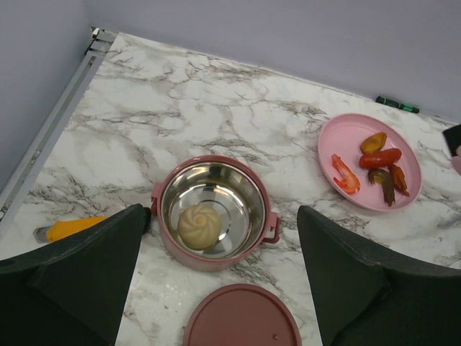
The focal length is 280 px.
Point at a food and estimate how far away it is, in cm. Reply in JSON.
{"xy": [349, 184], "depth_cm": 47.5}
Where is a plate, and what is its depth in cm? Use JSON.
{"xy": [343, 135], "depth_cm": 53.7}
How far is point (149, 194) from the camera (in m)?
0.414
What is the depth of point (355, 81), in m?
0.591
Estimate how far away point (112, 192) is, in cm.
40.5
